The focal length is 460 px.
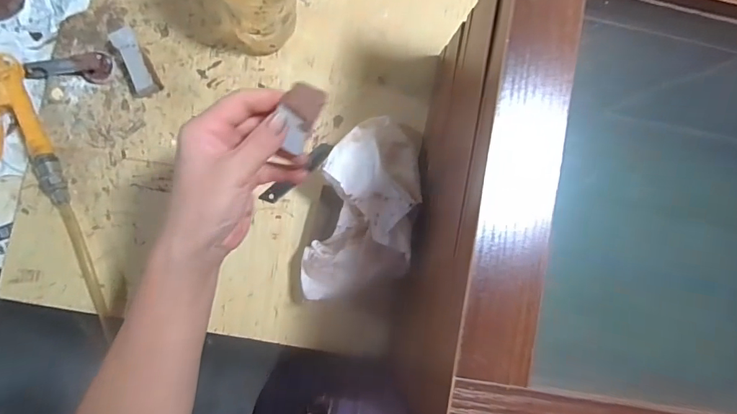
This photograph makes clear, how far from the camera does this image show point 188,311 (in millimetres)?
339

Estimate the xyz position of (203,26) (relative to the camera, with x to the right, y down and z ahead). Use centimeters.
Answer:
(-18.7, -20.3, 52.1)

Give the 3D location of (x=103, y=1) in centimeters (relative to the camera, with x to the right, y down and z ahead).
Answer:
(-29.4, -22.8, 51.0)

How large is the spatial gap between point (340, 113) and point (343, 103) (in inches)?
0.49

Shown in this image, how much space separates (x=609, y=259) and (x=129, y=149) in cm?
69.4

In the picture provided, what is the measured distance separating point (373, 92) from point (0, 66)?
394mm

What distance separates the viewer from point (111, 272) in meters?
0.490

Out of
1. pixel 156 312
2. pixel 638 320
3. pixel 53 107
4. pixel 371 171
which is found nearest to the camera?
pixel 156 312

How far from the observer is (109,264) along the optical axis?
1.604ft

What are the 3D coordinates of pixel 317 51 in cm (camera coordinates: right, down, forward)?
(-5.9, -18.0, 53.4)

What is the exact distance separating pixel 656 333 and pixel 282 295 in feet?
1.759

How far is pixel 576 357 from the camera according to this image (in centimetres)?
74.6

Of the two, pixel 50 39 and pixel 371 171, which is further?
pixel 50 39

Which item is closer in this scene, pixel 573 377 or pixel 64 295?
pixel 64 295

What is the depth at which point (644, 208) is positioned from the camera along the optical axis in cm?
69.1

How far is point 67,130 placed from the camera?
0.495 metres

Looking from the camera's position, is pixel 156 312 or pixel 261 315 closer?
pixel 156 312

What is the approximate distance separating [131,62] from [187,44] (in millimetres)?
65

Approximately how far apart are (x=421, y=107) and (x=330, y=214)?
0.169 metres

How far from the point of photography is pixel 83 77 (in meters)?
0.501

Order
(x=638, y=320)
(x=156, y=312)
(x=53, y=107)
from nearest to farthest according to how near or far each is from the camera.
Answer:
(x=156, y=312)
(x=53, y=107)
(x=638, y=320)

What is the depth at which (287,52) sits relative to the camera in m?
0.531

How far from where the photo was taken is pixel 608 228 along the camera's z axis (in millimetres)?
732
